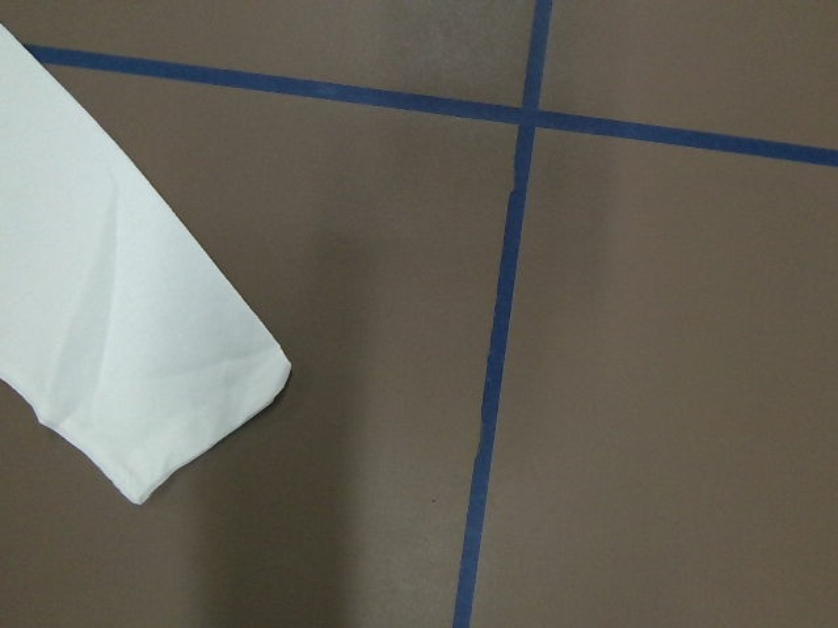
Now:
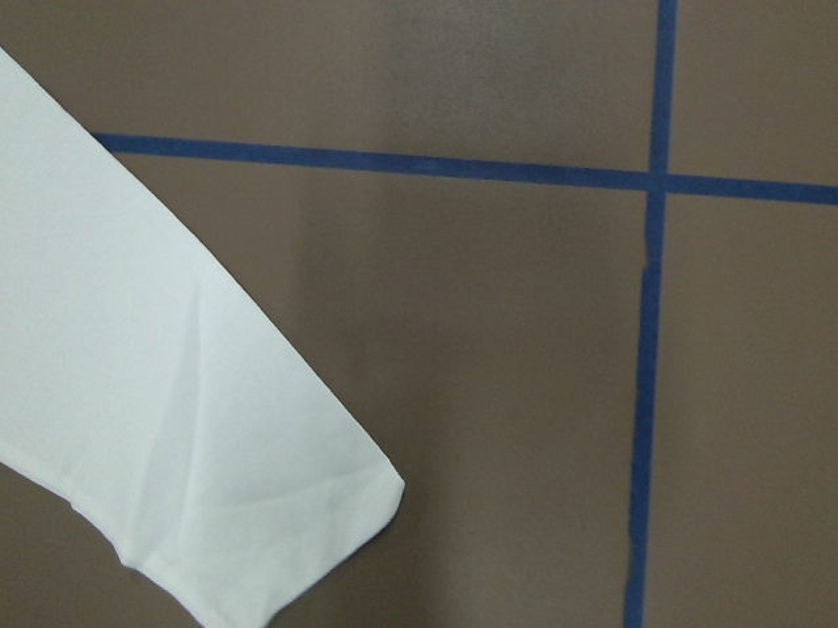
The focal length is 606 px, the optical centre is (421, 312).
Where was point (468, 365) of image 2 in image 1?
[354, 267]
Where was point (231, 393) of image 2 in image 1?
[143, 282]
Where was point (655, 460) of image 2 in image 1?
[508, 356]
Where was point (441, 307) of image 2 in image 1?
[333, 216]
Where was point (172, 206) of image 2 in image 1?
[96, 112]
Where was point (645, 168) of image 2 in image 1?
[519, 104]
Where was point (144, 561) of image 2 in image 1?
[60, 423]
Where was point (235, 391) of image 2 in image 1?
[147, 279]
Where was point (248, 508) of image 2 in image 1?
[154, 381]
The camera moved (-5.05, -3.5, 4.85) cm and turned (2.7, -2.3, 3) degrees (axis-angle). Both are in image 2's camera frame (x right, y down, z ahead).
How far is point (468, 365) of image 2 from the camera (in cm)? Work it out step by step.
Match in image 1: (354, 267)
Lens distortion: small
Corrected for the turn = (354, 267) rotated by (-2.7, 2.3, -3) degrees = (377, 299)
Disparity in x = 377 - 468 = -91 px
Pixels from centre = 377 - 421 = -44 px
Depth = (focal length × move right - pixels from centre × move ahead) / disparity = (606 × (-5.05) - (-44) × 4.85) / (-91) = (-3060.3 - (-213.4)) / (-91) = -2846.9 / (-91) = 31.3 cm
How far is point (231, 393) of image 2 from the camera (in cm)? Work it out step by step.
Match in image 1: (143, 282)
Lens distortion: small
Corrected for the turn = (143, 282) rotated by (-2.7, 2.3, -3) degrees = (172, 325)
Disparity in y = 325 - 393 = -68 px
Pixels from centre = 325 - 312 = 13 px
Depth = (focal length × move down - pixels from centre × move ahead) / disparity = (606 × (-3.5) - 13 × 4.85) / (-68) = (-2121 - 63.05) / (-68) = -2184.05 / (-68) = 32.1 cm
